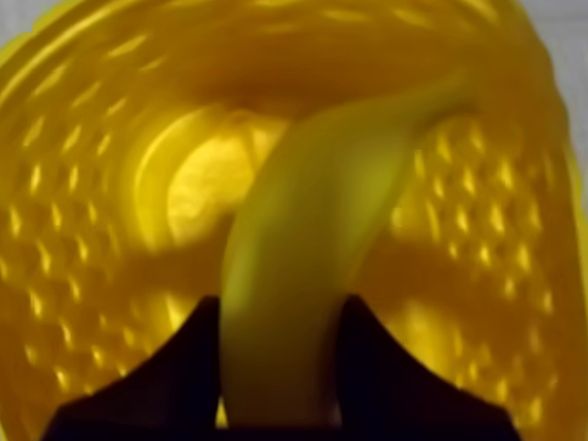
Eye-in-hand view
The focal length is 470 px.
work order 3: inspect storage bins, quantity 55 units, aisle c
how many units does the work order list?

the work order lists 55 units.

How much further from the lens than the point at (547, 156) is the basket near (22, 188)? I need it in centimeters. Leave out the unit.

2.7

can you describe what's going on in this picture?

a dark two-fingered gripper is holding a banana over or inside a yellow container with a bumpy, textured wall. the shot is a bit blurry, and a pale surface shows around the container's edges.

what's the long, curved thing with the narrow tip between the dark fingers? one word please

banana

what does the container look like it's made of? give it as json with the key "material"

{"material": "plastic"}

